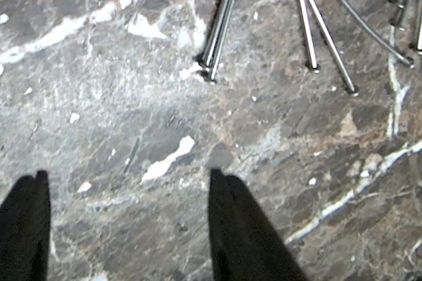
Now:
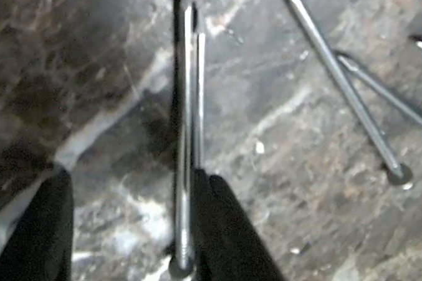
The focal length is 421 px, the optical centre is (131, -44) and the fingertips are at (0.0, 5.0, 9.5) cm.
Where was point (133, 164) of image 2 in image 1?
out of view
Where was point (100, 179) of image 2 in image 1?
out of view
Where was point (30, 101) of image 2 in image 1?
out of view
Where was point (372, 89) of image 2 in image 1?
[311, 9]
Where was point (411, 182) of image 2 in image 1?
[319, 70]
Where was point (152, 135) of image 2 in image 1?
out of view
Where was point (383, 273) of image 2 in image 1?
[292, 146]
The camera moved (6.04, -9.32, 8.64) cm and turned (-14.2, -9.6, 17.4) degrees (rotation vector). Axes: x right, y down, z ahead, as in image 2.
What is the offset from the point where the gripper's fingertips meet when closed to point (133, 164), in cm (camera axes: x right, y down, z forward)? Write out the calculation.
Same point in image 1: out of view, so can't triangulate
Estimated depth ≈ 9.9 cm
Right of the camera ≈ 0.0 cm
Down from the camera ≈ 4.6 cm
Offset = (right, down, depth) - fingertips = (0.0, 4.6, 9.9) - (0.0, 5.0, 9.5) = (0.0, -0.4, 0.4) cm
Between the fingers? maybe
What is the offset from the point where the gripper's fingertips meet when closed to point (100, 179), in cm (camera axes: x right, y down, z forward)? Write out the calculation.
Same point in image 1: out of view, so can't triangulate
Estimated depth ≈ 9.8 cm
Right of the camera ≈ -0.7 cm
Down from the camera ≈ 4.9 cm
Offset = (right, down, depth) - fingertips = (-0.7, 4.9, 9.8) - (0.0, 5.0, 9.5) = (-0.7, -0.1, 0.3) cm
Between the fingers? yes
